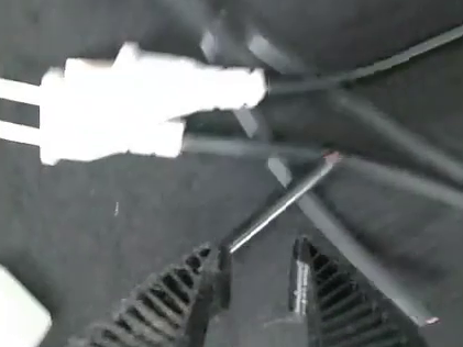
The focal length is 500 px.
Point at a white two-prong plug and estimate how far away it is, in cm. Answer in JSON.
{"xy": [127, 116], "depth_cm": 13.8}
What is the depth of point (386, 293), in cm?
16.4
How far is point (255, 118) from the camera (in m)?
0.139
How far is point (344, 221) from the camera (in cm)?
15.5
